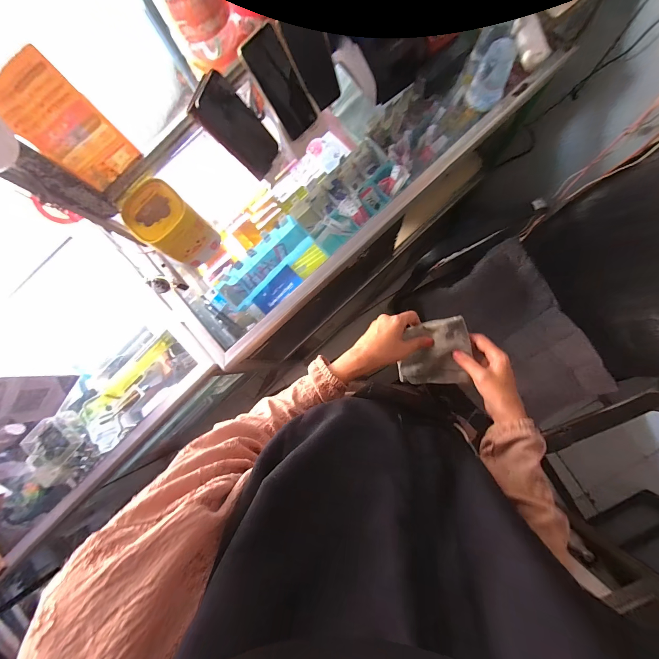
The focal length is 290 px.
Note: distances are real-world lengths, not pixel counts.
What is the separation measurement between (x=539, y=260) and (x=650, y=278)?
0.848ft

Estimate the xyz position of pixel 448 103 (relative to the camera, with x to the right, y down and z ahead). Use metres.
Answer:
(0.290, -0.552, 0.699)

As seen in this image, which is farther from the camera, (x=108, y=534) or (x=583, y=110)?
(x=583, y=110)

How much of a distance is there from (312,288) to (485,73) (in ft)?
1.720

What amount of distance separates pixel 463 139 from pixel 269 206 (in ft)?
1.914

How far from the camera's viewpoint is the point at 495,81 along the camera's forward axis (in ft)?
1.792

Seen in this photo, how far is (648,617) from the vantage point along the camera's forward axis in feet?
2.388

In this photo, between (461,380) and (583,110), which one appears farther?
(583,110)

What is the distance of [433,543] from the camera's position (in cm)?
19.0

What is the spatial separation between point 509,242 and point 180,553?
1120 millimetres

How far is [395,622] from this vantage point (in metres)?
0.132

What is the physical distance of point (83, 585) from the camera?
0.444 feet

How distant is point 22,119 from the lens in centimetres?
36.0

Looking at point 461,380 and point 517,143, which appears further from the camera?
point 517,143

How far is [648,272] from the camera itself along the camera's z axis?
2.201 ft

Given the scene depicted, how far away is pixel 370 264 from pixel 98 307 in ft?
3.186

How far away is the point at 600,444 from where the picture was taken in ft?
4.070

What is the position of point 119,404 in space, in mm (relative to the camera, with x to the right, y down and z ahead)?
(-561, 200, 765)

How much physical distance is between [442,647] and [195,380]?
0.576m

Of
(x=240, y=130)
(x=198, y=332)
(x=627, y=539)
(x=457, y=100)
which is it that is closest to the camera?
(x=240, y=130)

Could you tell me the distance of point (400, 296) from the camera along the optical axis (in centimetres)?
103.7

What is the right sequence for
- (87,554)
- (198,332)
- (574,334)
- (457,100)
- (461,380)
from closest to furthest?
(87,554), (461,380), (198,332), (457,100), (574,334)

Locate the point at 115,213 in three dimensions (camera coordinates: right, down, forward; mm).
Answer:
(-391, -212, 525)
